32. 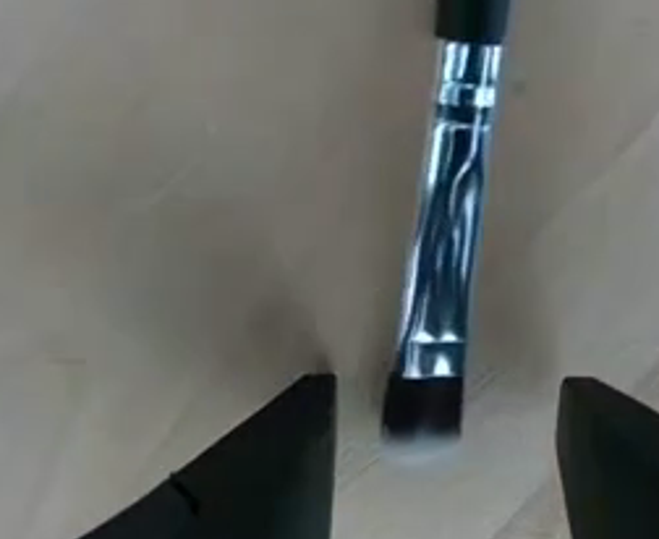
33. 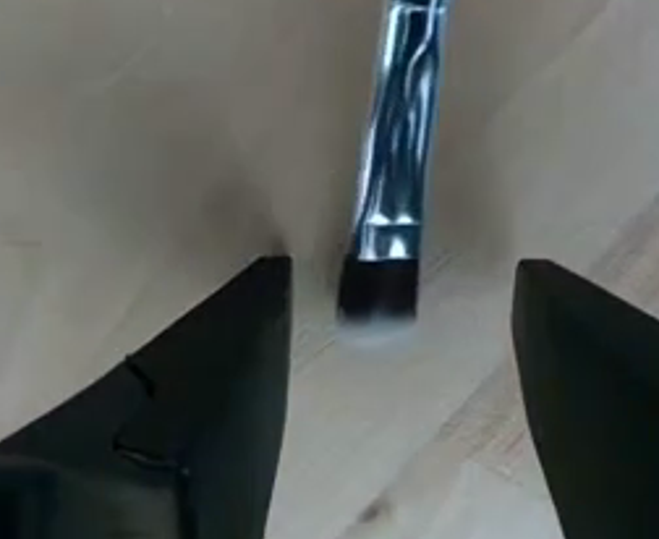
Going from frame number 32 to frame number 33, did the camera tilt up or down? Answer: down
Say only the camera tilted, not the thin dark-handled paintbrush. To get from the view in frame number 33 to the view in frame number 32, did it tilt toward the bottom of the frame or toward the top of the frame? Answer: toward the top of the frame
